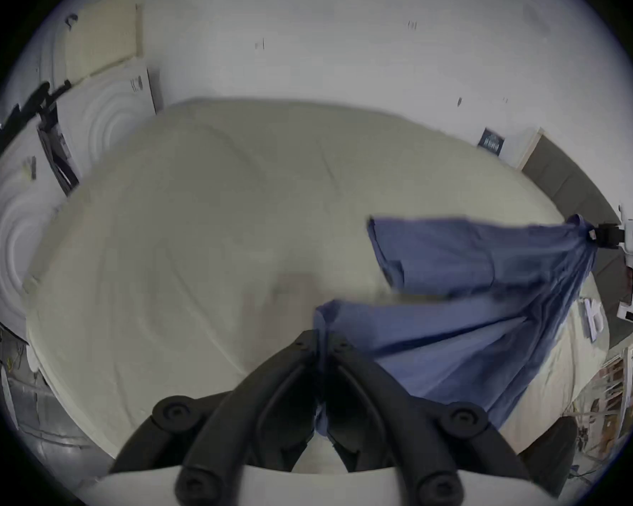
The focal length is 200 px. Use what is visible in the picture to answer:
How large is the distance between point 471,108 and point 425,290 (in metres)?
1.089

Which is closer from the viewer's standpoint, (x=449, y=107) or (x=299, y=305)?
(x=299, y=305)

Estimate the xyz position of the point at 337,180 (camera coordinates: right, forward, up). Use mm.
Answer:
(37, 345, 130)

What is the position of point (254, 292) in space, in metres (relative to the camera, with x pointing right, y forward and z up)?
(-0.071, 0.220, -0.045)

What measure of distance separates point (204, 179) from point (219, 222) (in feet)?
0.401

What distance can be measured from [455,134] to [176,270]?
124.6 cm

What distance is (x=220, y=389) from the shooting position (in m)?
0.160

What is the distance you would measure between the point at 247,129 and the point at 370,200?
39.5 cm

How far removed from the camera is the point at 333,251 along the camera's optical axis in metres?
0.258

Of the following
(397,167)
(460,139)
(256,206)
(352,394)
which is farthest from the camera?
(460,139)

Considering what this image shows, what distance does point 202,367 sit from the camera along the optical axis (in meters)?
0.169

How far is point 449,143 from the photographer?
0.642 metres

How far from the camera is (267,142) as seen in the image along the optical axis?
16.41 inches

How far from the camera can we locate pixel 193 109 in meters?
0.608

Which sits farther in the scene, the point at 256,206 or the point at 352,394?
the point at 256,206

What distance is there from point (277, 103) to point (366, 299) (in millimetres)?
830

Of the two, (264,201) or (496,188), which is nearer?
(264,201)

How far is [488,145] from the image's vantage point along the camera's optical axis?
2.482ft

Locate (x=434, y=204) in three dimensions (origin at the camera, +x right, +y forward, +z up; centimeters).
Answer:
(23.1, 34.7, 9.6)

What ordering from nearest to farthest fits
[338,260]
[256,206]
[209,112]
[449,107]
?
[338,260] → [256,206] → [209,112] → [449,107]

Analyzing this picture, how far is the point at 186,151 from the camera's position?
381 millimetres

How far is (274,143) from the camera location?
412mm

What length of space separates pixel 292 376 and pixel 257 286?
164 mm
